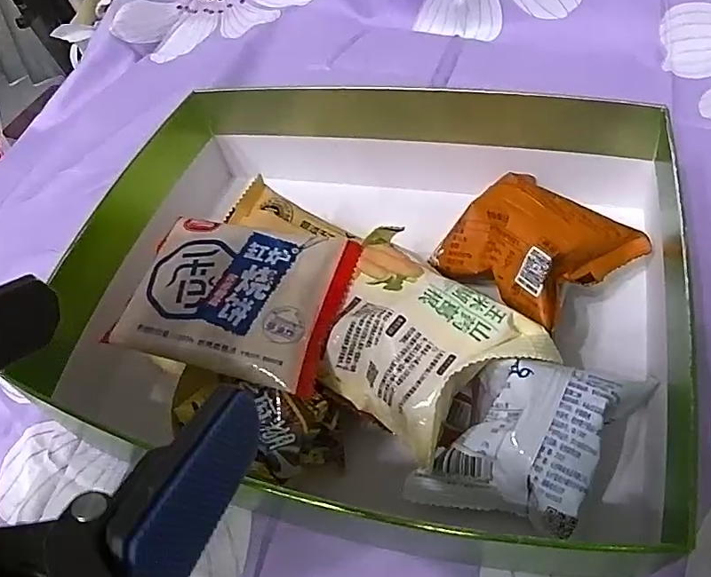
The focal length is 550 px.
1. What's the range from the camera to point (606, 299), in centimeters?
24.0 centimeters
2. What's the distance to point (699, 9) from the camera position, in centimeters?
32.7 centimeters
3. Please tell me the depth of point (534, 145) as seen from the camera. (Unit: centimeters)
25.8 centimeters
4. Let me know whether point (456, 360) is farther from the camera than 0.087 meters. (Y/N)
Y
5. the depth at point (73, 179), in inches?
15.8 inches
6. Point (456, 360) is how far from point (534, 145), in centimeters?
13.4 centimeters
